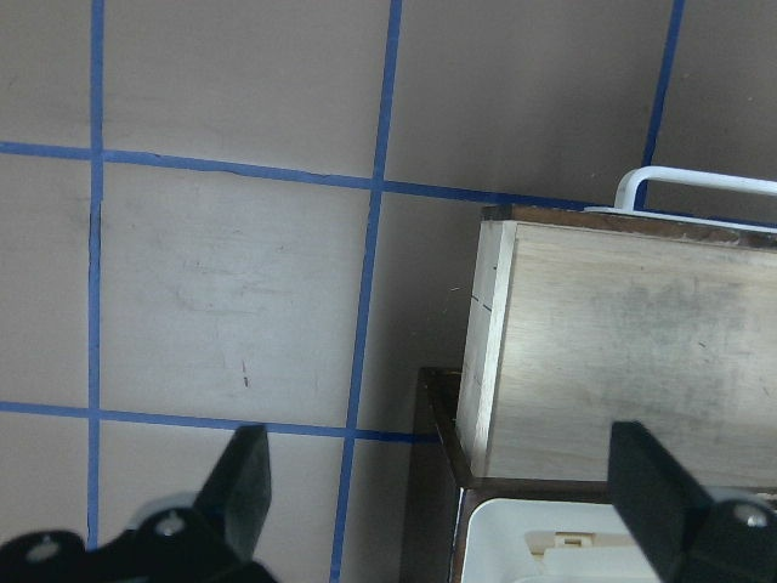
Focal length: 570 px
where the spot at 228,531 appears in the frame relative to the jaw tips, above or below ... Below
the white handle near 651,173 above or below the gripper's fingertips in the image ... Above
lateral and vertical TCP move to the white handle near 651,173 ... Right by 144 millimeters; up by 69 millimeters
